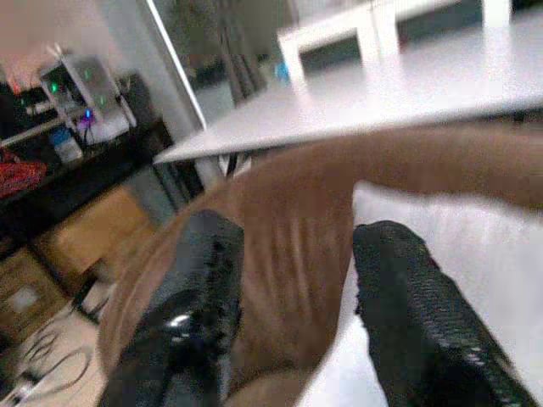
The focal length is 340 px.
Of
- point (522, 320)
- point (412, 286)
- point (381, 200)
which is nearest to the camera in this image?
point (412, 286)

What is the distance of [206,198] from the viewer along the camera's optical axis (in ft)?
2.20

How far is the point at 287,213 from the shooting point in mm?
576

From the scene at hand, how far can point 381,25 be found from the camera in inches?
43.74

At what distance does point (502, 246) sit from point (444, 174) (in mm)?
155

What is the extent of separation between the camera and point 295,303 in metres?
0.58

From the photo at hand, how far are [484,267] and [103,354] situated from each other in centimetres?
58.9

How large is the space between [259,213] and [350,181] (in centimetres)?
17.0

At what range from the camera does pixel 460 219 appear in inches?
13.48

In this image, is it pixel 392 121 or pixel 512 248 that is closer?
pixel 512 248

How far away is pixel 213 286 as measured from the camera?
0.229 feet

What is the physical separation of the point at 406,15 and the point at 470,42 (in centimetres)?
27.9

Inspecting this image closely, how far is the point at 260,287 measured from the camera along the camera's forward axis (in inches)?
23.52

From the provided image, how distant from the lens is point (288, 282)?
0.57 meters

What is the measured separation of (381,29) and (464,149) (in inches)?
33.07

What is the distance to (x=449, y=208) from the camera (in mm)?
358

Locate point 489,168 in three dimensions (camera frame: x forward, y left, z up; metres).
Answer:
(0.412, -0.259, 0.039)

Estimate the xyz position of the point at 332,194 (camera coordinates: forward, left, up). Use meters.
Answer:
(0.536, -0.092, 0.010)

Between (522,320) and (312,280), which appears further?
(312,280)

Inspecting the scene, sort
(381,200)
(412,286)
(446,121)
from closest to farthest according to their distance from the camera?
(412,286) < (381,200) < (446,121)

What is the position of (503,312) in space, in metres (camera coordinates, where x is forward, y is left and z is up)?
(0.291, -0.194, -0.094)

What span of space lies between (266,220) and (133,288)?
10.31 inches

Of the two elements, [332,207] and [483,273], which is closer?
[483,273]
